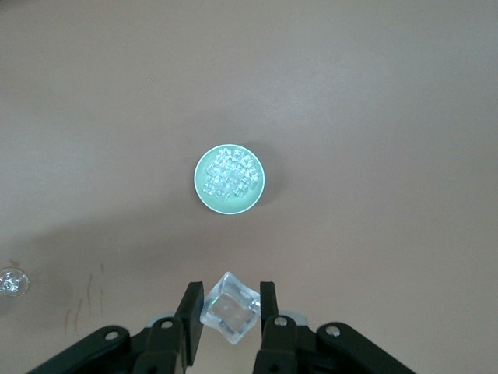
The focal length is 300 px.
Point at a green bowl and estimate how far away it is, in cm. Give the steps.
Position in the image: (231, 181)
Edges: (194, 179), (264, 179)
Span in pixels = 264 - 194 = 70 px
Real span ≈ 13.6 cm
Distance from the camera = focal length × real span / span in pixels = 300 × 13.6 / 70 = 58.3 cm
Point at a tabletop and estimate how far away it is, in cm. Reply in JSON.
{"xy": [389, 117], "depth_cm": 59.4}
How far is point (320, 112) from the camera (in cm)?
59.6
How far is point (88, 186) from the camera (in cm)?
63.3
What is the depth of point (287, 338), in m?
0.11
